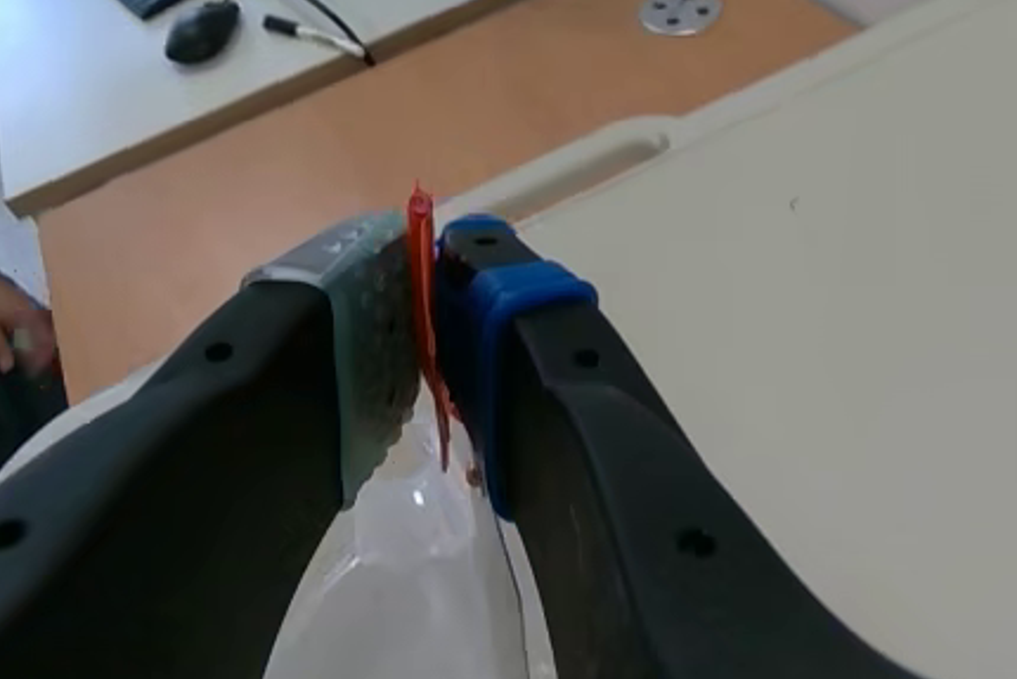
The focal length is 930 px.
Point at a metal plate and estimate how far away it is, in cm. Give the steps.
Position in the image: (672, 15)
Edges: (642, 11), (720, 11)
Span in pixels = 720 − 642 = 78 px
Physical span ≈ 7.2 cm
Depth = focal length × physical span ÷ span in pixels = 930 × 7.2 ÷ 78 = 85.8 cm
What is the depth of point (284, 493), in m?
0.093
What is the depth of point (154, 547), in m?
0.072
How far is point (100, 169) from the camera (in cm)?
84.8
